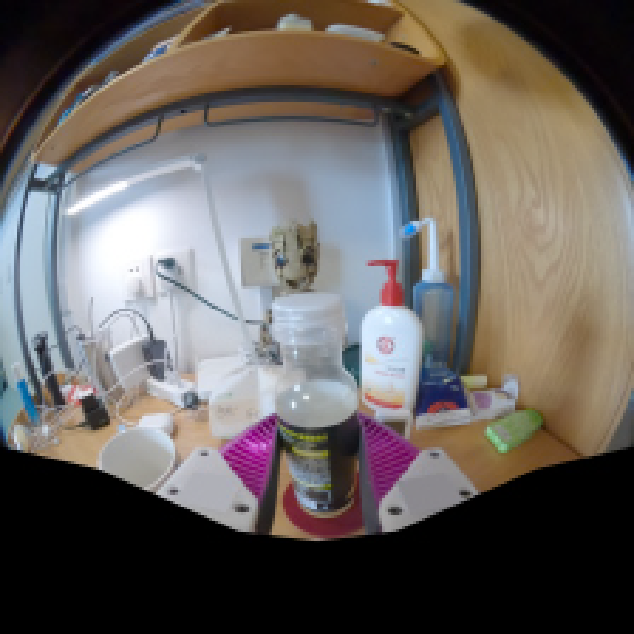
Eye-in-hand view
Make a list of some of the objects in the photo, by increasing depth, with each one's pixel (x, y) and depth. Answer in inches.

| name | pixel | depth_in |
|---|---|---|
| white plastic bottle | [392, 335] | 10.9 |
| robot figurine | [295, 247] | 12.3 |
| white desk lamp | [196, 162] | 12.4 |
| white power strip | [176, 392] | 13.0 |

